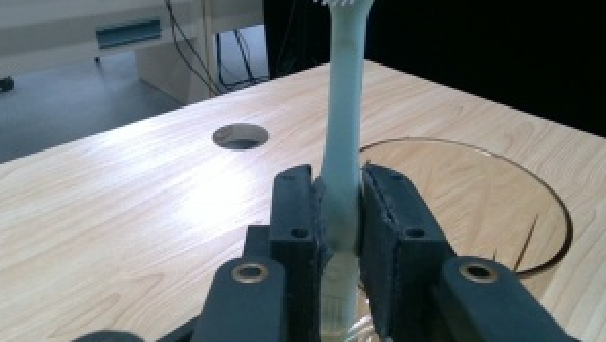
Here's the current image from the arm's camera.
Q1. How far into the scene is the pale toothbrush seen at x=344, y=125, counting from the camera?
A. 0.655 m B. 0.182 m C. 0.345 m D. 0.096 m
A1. D. 0.096 m

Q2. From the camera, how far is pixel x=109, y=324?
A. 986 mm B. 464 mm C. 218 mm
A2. C. 218 mm

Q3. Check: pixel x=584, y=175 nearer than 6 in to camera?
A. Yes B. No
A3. B. No

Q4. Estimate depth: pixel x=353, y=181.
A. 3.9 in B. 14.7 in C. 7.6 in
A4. A. 3.9 in

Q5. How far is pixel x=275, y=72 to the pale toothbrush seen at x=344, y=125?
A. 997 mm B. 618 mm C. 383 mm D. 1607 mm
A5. D. 1607 mm

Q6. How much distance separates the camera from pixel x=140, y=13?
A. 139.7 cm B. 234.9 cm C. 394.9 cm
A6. A. 139.7 cm

